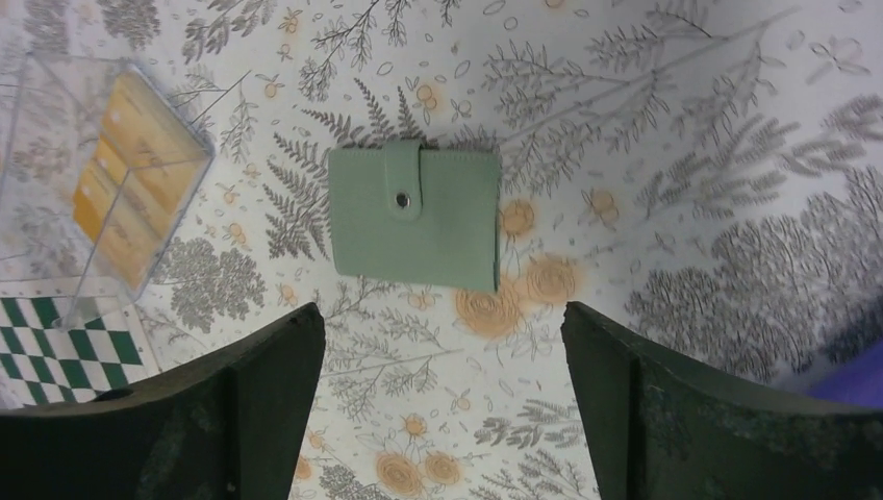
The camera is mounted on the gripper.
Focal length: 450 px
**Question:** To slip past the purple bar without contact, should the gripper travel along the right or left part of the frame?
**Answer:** left

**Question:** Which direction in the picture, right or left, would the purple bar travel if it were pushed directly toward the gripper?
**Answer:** left

